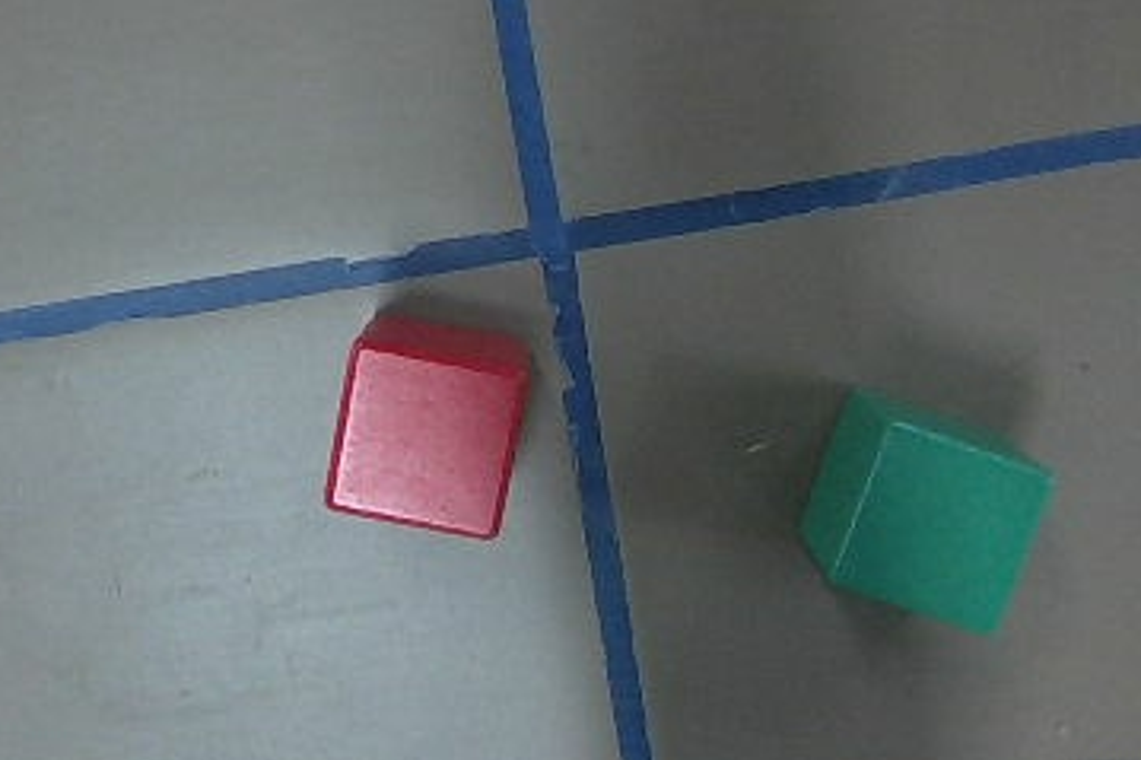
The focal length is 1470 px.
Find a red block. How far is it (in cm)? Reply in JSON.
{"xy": [433, 392], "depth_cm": 39.7}
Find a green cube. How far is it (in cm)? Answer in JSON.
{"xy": [920, 519], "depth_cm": 40.3}
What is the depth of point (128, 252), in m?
0.448
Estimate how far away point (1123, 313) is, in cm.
44.5
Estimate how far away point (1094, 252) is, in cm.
44.3
